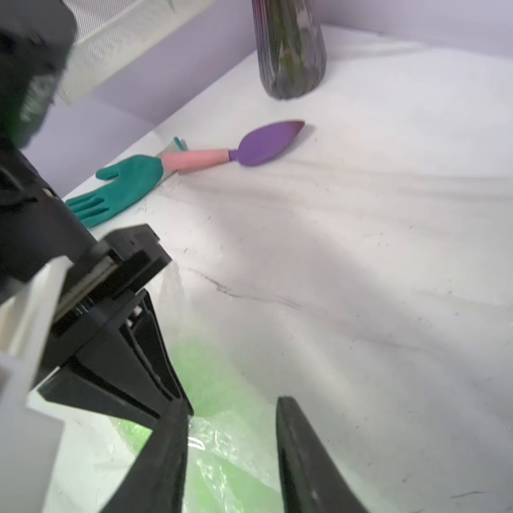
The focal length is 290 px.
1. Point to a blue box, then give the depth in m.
No blue box in view.
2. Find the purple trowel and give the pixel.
(267, 142)
